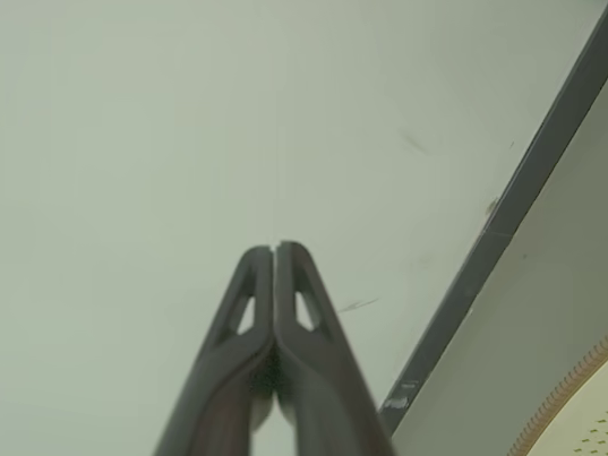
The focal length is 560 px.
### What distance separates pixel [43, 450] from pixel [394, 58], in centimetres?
approx. 76.3 cm

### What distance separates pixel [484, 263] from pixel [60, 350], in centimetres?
approx. 60.0 cm

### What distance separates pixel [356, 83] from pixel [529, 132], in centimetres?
approx. 23.7 cm

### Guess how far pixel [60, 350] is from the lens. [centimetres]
approx. 72.8 cm

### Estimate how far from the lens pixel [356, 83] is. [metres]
approx. 0.604 m

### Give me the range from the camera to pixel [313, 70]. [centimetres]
approx. 58.4 cm

